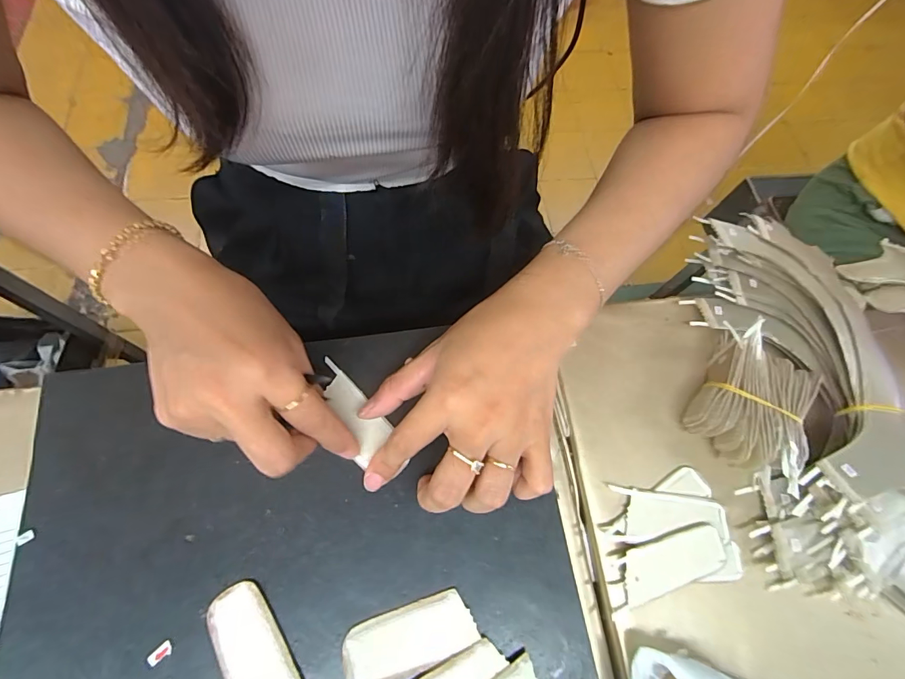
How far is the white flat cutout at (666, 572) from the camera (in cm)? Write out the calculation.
Opposite edges: (607, 589), (721, 541)
Real size ≈ 7.8 cm
Size in the image = √((721 - 607)² + (589 - 541)²) = 124 px
Focal length ≈ 420 px
Distance = focal length × real size / size in the image = 420 × 7.8 / 124 = 26.4 cm
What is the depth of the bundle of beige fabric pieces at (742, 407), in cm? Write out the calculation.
Opposite edges: (763, 319), (705, 439)
Real size ≈ 9.4 cm
Size in the image = √((763 - 705)² + (439 - 319)²) = 133 px
Distance = focal length × real size / size in the image = 420 × 9.4 / 133 = 29.7 cm
